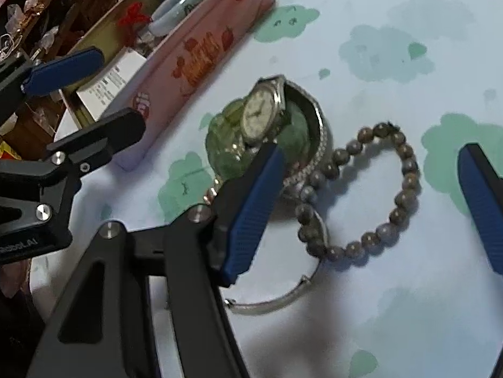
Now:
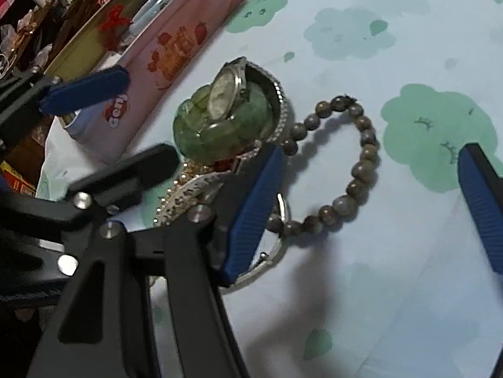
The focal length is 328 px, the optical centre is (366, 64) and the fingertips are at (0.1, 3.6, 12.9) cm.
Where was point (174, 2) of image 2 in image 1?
[202, 6]
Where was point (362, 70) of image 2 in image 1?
[400, 95]
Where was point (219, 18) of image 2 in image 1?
[246, 24]
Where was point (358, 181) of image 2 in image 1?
[401, 210]
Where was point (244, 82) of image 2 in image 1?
[283, 101]
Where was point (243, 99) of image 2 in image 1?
[283, 120]
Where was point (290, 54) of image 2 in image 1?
[325, 71]
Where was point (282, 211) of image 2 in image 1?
[324, 236]
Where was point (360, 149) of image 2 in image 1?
[402, 178]
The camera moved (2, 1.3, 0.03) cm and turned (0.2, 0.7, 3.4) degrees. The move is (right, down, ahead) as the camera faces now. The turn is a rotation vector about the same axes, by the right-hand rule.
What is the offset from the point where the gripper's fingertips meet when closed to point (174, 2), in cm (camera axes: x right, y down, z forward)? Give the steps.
In image 1: (202, 6)
Lens distortion: too large to triangulate
Estimated depth: about 21.2 cm
Right of the camera: about -14.3 cm
Down from the camera: about -4.7 cm
From the fingertips = (right, down, depth) - fingertips = (-14.3, -4.7, 21.2) - (0.1, 3.6, 12.9) = (-14.4, -8.3, 8.3) cm
Between the fingers? no
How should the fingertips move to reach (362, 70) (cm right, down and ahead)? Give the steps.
In image 1: (400, 95)
Lens distortion: small
Corrected for the turn = (400, 95) rotated by (-0.2, -0.7, -3.4) degrees = (398, 94)
Disparity in x = 398 - 362 = 36 px
Pixels from centre = 398 - 366 = 32 px
Depth = (focal length * move right - pixels from centre * move ahead) / disparity = (328 * 2 - 32 * 0.03) / 36 = (656 - 0.96) / 36 = 655.04 / 36 = 18.2 cm
Right of the camera = (x - centre x) * depth / focal length = (362 - 366) * 18.2 / 328 = -0.2 cm
Down from the camera = (y - centre y) * depth / focal length = (70 - 64) * 18.2 / 328 = 0.3 cm
From the fingertips = (right, down, depth) - fingertips = (-0.2, 0.3, 18.2) - (0.1, 3.6, 12.9) = (-0.3, -3.3, 5.3) cm
Between the fingers? no
